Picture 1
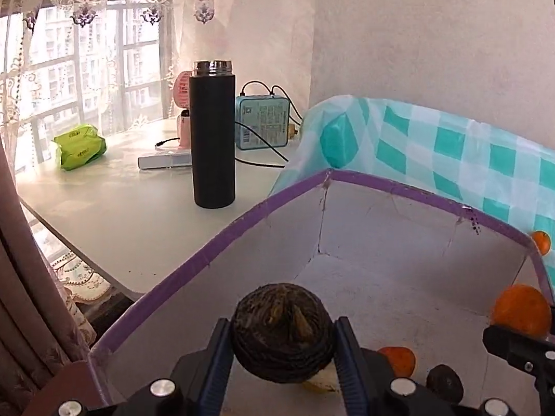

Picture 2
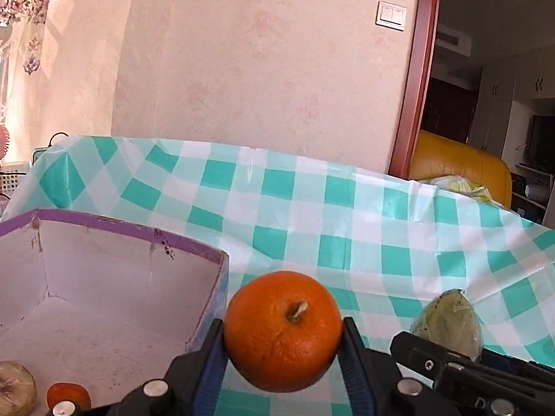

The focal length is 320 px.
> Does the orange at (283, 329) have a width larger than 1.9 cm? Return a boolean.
True
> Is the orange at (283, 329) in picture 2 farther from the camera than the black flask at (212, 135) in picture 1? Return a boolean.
False
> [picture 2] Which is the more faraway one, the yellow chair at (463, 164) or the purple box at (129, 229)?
The yellow chair
